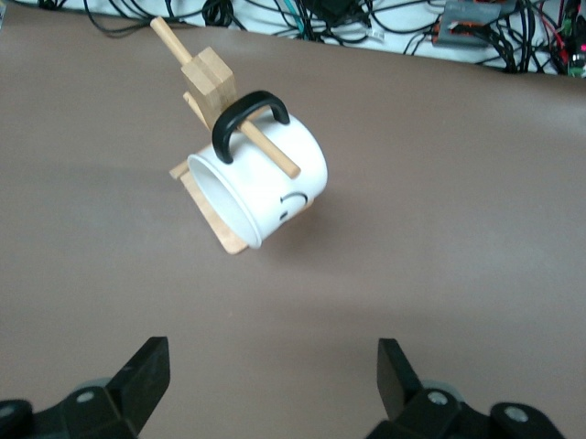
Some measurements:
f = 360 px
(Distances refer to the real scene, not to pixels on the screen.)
Operator: Please compute the straight-line distance between the point at (246, 181) and the point at (204, 412). A rough figure will do.
Robot: 16 inches.
Operator: Which is closer to where the photo was taken from, the point at (266, 129) or the point at (124, 195)?
Robot: The point at (266, 129).
Operator: Quick one: depth of the cup seen at (265, 188)? A rough figure will do.
Robot: 11 inches.
Operator: The point at (204, 412) is it farther from camera than the point at (246, 181)? Reply YES or NO.
Robot: YES.
Operator: How far into the scene is the point at (148, 43), counting from the camera? A rough figure will do.
Robot: 23 inches.
Operator: Checking: how far is the point at (166, 178) from my camera right now? A rough figure will do.
Robot: 22 inches.
